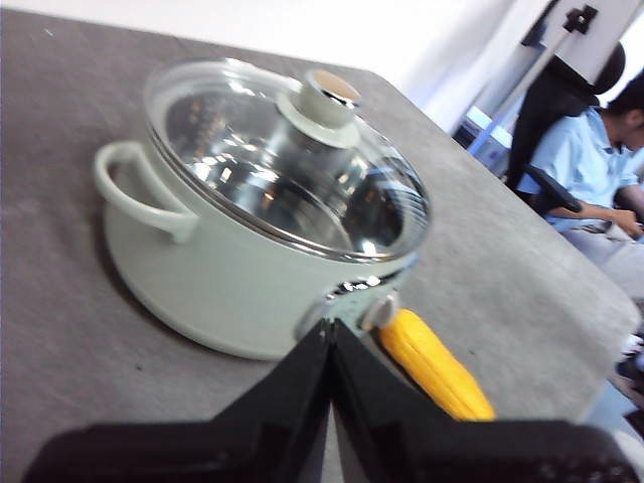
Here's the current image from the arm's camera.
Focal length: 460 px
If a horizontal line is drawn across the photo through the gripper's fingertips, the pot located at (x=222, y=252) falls above it.
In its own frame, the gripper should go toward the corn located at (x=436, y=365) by 3.8 inches to the right and 7.2 inches down.
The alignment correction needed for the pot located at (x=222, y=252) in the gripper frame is 2.6 inches to the left and 1.3 inches down.
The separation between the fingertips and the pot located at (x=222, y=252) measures 6.7 inches.
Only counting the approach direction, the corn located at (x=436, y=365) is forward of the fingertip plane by 9.8 inches.
